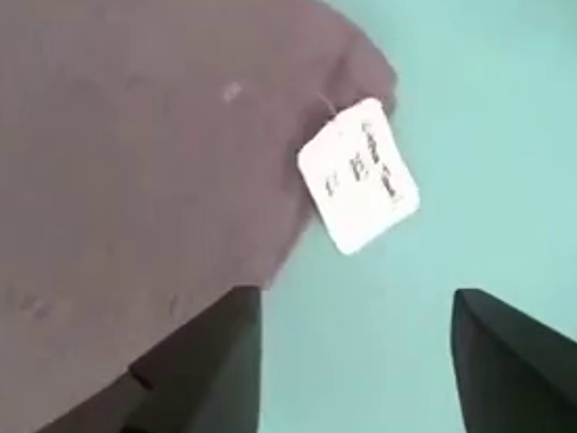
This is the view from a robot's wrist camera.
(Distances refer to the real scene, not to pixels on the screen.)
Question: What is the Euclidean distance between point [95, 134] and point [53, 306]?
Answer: Approx. 54 millimeters

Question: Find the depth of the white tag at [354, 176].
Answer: Approx. 239 millimeters

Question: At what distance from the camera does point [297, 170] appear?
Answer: Approx. 230 millimeters

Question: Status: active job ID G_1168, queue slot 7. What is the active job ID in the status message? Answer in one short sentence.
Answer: The active job ID is G_1168.

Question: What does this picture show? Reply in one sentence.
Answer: A brownish-mauve item with a white tag attached lies on a light teal surface, with two dark gripper fingers at the bottom of the view.

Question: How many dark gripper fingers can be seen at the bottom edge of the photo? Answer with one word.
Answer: Two

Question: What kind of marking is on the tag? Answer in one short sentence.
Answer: It has blurry dark writing on it.

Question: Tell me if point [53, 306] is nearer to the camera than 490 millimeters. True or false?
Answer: True

